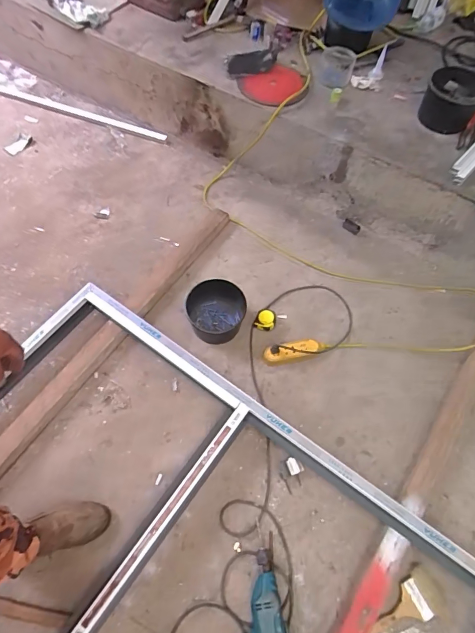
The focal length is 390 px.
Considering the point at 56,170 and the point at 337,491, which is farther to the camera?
the point at 56,170

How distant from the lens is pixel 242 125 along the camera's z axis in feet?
4.379

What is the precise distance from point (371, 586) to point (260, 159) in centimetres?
129.5

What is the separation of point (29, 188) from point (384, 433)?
150.9cm

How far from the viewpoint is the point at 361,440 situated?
3.367 feet

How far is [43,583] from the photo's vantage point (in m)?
0.905

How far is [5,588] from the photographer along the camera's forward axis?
89.2cm

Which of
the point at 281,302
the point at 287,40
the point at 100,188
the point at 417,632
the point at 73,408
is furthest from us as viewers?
the point at 100,188

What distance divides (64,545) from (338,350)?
0.865 m

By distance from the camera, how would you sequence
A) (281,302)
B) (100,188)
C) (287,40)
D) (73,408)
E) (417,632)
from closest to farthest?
(417,632) → (73,408) → (281,302) → (287,40) → (100,188)

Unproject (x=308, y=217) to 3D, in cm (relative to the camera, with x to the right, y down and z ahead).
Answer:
(24.3, -33.8, 132.8)

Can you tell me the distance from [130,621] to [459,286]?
47.96 inches

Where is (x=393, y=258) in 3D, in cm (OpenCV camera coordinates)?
(50.4, -18.8, 125.3)

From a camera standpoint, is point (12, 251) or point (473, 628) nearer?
point (473, 628)

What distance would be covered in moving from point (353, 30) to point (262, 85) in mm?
308

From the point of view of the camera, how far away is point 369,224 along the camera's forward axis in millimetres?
1260

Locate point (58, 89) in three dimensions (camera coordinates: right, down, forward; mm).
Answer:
(-866, -1102, 1891)

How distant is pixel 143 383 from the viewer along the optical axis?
1111 millimetres

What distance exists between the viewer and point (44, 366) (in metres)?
1.141

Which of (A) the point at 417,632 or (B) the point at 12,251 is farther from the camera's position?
(B) the point at 12,251

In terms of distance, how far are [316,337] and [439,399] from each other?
14.42 inches

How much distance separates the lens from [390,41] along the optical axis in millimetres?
1153

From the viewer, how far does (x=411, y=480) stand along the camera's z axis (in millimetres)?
975
